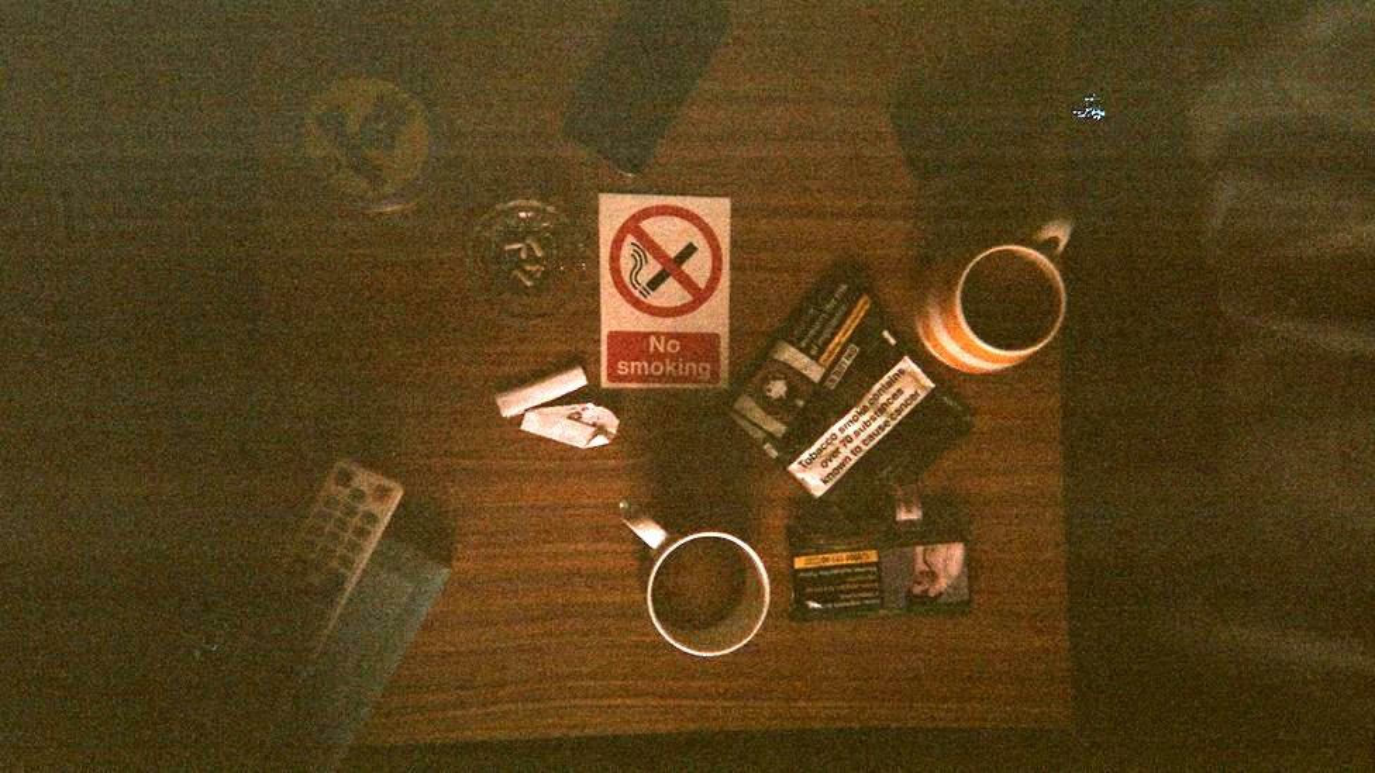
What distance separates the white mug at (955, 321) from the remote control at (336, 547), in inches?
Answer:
about 18.5 in
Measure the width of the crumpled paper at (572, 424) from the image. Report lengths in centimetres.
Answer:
about 3.1 cm
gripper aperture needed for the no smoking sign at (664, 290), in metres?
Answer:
about 0.096 m
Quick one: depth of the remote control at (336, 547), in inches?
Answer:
about 30.2 in
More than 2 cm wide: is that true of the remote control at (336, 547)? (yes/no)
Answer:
yes
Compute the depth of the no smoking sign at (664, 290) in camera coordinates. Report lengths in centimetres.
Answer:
about 80.7 cm
